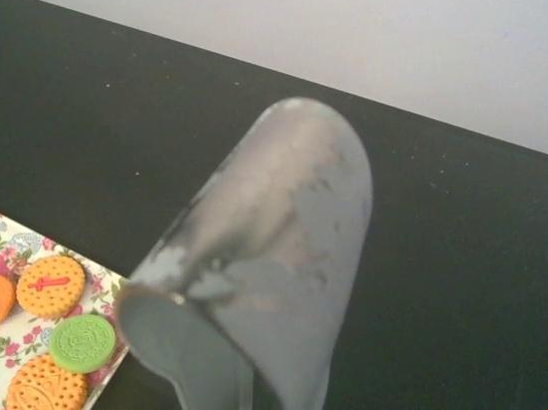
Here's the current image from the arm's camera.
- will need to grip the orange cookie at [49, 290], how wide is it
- Maybe 49 mm.
